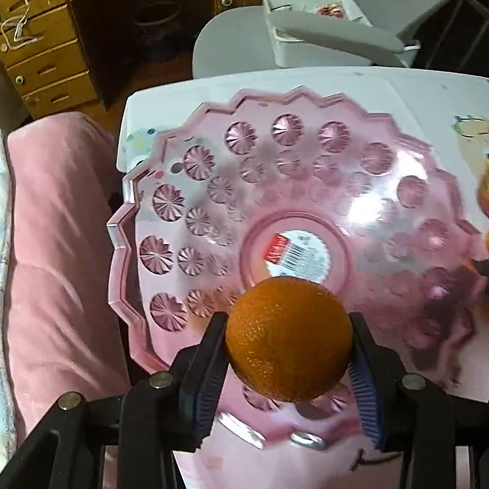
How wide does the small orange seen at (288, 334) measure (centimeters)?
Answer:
Approx. 4 centimeters
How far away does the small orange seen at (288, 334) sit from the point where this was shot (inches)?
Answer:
Approx. 3 inches
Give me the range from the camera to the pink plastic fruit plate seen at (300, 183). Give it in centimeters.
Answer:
Approx. 29 centimeters
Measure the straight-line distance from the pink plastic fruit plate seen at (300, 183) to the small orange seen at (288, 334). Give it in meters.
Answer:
Approx. 0.21 meters
